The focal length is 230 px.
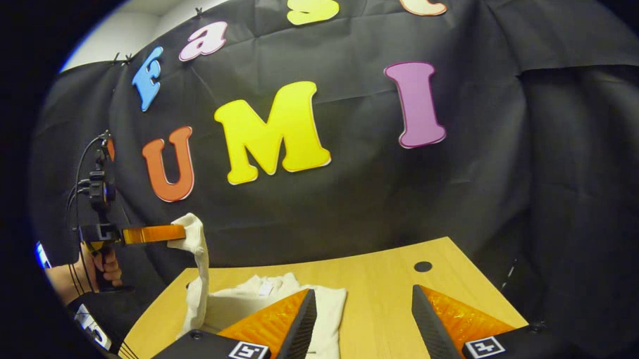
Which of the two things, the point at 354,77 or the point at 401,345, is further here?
the point at 354,77

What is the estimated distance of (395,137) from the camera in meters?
0.655

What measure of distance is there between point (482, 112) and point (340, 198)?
60.0cm

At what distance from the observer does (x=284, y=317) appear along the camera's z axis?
10.2 cm

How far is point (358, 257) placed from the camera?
704mm

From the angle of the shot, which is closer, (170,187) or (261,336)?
(261,336)

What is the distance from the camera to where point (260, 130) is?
0.695m

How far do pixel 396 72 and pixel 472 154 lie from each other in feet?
1.308

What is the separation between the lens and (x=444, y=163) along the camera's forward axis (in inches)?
25.61

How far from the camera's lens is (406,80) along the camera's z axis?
0.611 m

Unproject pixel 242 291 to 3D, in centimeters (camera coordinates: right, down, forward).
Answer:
(-25.4, 37.8, 59.0)

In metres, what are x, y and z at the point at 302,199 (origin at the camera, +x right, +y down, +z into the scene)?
(-0.055, 0.072, 0.725)

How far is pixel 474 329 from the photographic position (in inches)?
2.51

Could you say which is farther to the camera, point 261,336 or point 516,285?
point 516,285

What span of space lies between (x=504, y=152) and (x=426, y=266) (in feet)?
1.756

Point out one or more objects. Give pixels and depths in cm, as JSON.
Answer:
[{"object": "sweater", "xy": [326, 329], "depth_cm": 39.8}, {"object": "table", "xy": [388, 302], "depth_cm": 45.8}]

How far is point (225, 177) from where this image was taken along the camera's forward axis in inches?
28.89

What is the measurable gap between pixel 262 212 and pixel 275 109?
15.14 inches
